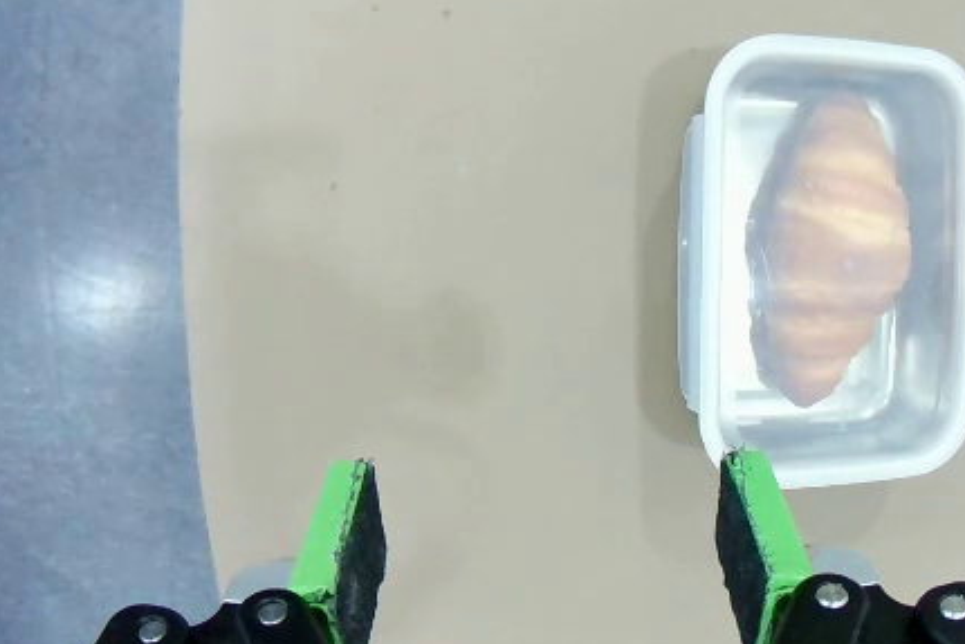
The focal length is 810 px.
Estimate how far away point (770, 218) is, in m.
0.38
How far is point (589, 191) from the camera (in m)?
0.38
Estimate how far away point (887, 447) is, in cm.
38.6
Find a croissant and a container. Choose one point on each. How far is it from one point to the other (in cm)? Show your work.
Croissant: at (829, 234), depth ≈ 38.0 cm
Container: at (898, 414), depth ≈ 39.6 cm
Difference in the image plane ≈ 10.1 cm
Depth difference = 39.6 − 38.0 = 1.6 cm
Total distance = √(difference in the image plane² + depth difference²) = √(10.1² + 1.6²) = 10.2 cm
